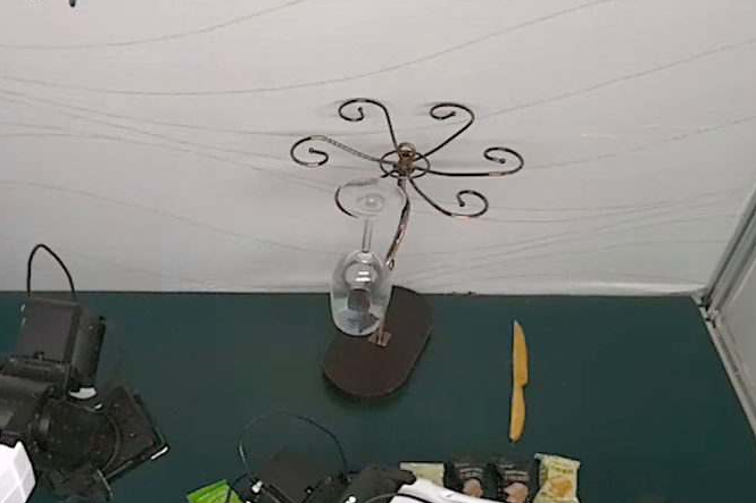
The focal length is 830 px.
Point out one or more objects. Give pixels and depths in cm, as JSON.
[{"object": "black scrolled glass stand", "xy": [374, 367], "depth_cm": 115.5}, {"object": "yellow wooden knife", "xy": [520, 360], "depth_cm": 116.5}]
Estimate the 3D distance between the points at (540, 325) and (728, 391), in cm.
26.6
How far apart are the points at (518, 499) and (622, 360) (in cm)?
30.2
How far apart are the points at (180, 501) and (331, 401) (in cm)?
25.8
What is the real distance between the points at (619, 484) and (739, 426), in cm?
21.6
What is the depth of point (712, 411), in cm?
110.8
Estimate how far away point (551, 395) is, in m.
1.122
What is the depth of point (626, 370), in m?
1.158
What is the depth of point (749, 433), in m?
1.093
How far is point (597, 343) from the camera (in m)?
1.192
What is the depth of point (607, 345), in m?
1.191
